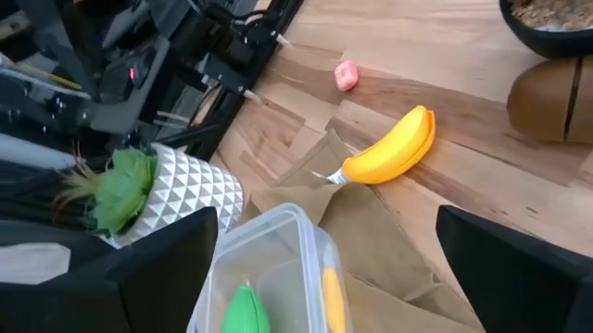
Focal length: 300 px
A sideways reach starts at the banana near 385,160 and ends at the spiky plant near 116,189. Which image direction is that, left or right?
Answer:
left
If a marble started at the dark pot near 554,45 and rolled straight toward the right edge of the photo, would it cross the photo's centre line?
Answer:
no
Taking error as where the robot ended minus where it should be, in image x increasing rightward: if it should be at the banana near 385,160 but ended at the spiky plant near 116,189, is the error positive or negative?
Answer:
negative
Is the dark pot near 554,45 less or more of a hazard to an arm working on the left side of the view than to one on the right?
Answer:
less
